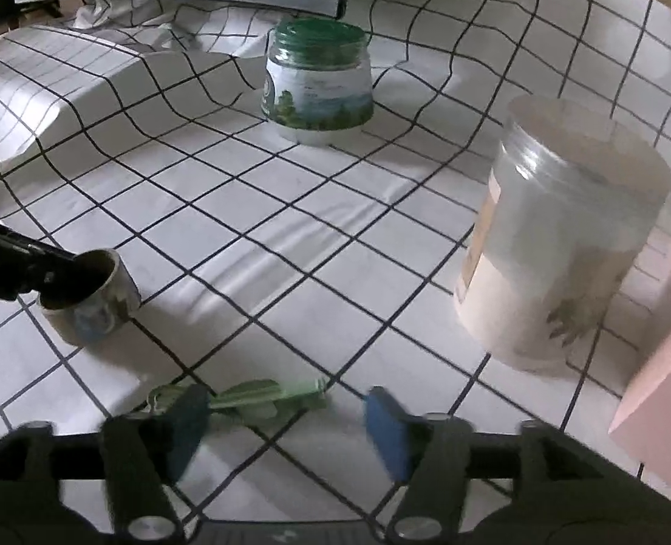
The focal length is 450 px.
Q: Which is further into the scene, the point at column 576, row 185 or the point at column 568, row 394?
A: point at column 568, row 394
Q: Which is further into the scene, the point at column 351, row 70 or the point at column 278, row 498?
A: point at column 351, row 70
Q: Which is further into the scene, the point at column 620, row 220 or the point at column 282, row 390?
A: point at column 282, row 390
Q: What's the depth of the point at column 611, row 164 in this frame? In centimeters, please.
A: 13.6
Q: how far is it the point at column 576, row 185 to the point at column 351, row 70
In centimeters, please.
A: 20.5
